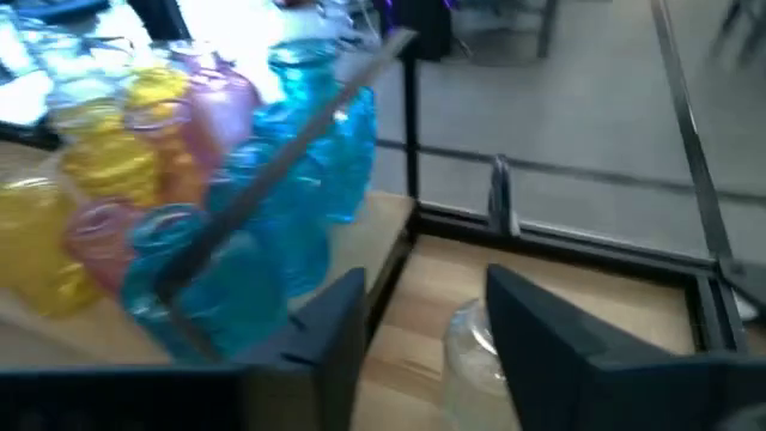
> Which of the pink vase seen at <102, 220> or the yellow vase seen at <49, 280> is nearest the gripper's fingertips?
The pink vase.
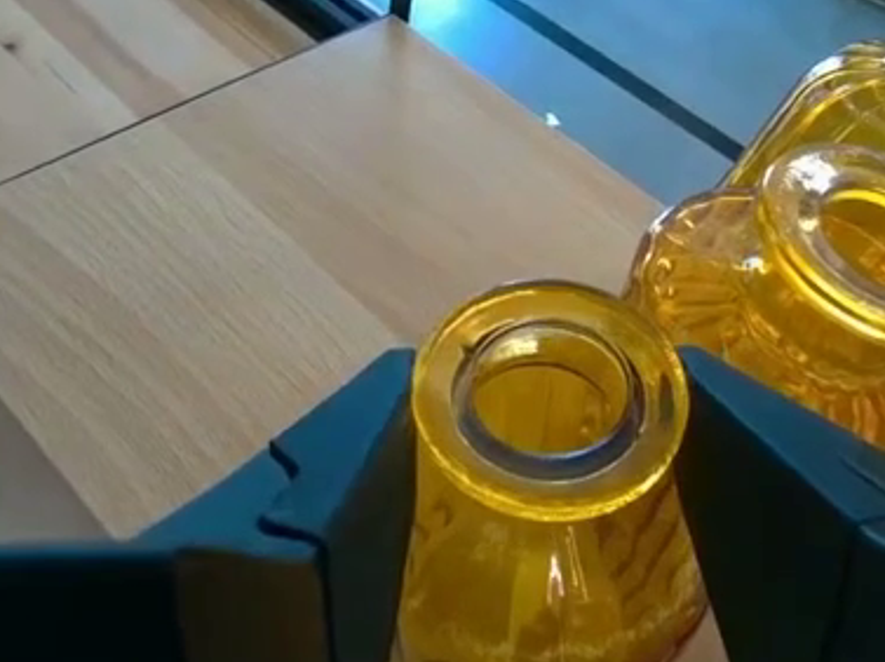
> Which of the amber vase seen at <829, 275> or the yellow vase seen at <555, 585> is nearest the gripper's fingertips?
The yellow vase.
